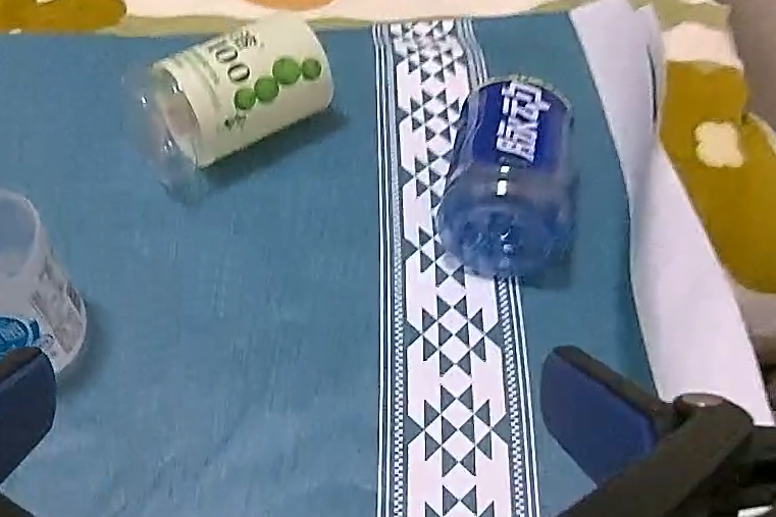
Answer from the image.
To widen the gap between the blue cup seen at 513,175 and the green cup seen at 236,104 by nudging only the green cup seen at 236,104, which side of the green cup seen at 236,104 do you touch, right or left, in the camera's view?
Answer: Right
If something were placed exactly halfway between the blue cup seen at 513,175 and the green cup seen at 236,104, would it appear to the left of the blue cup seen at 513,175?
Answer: Yes
